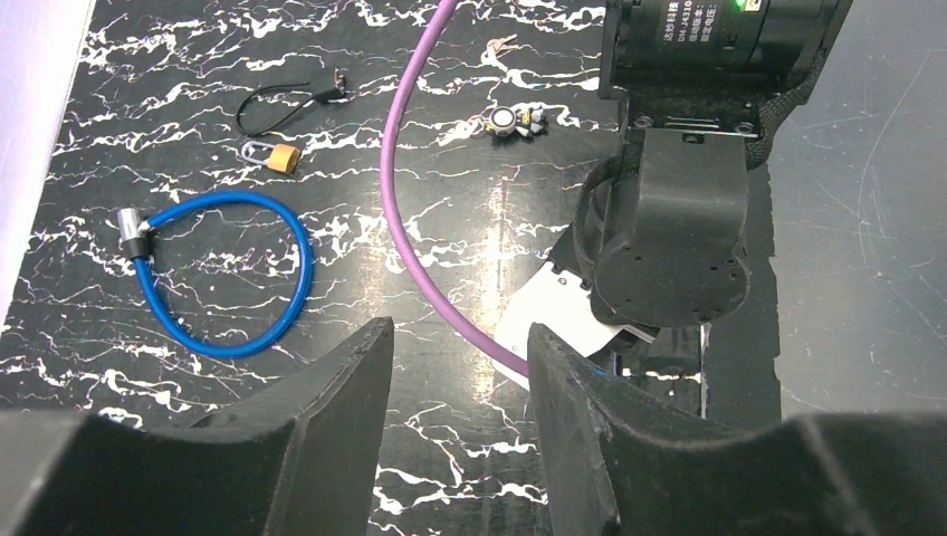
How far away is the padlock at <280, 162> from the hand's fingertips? 43.6 cm
